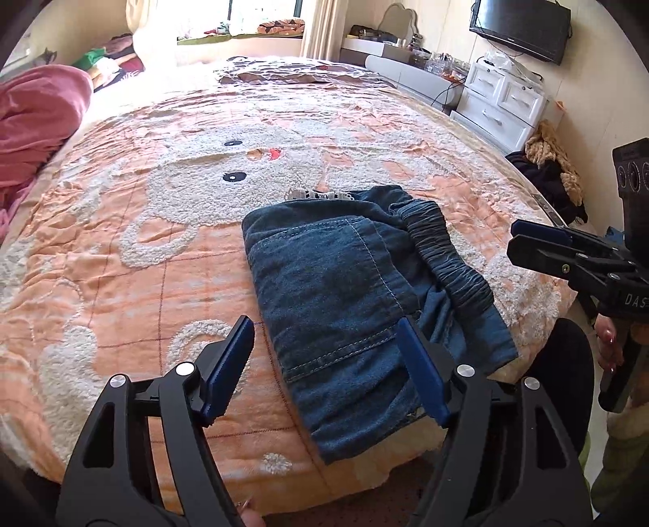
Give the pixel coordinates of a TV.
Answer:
[519,28]

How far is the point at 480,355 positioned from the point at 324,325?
12.3 cm

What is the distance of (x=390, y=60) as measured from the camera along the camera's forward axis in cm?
156.1

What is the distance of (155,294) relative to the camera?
0.172 metres

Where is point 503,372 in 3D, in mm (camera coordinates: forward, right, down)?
(179, 175, 111)

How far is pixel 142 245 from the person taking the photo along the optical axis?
204 mm

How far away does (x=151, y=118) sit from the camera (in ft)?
1.444

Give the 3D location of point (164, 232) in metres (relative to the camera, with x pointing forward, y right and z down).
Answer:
(0.220, -0.165, -0.027)

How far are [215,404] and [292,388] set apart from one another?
71 millimetres

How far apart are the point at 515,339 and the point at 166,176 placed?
0.467m

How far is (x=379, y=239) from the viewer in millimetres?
166

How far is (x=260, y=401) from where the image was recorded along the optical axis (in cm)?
13.6

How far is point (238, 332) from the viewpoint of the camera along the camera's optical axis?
9.8 cm

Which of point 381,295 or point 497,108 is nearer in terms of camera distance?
point 381,295

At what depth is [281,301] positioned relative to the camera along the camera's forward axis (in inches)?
5.92

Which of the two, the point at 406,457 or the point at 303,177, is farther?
the point at 303,177

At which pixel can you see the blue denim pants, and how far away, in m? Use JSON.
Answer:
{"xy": [356, 291], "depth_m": 0.145}

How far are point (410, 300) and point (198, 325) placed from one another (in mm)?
146

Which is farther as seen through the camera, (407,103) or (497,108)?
(497,108)
